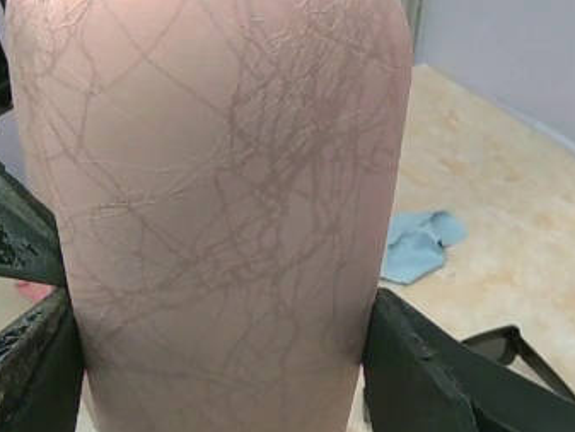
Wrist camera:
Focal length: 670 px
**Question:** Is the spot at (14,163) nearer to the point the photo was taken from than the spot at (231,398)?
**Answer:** No.

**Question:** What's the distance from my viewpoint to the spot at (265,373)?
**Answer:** 12.7 centimetres.

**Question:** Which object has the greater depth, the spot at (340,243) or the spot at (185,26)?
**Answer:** The spot at (340,243).

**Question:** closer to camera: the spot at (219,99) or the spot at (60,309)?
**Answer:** The spot at (219,99).

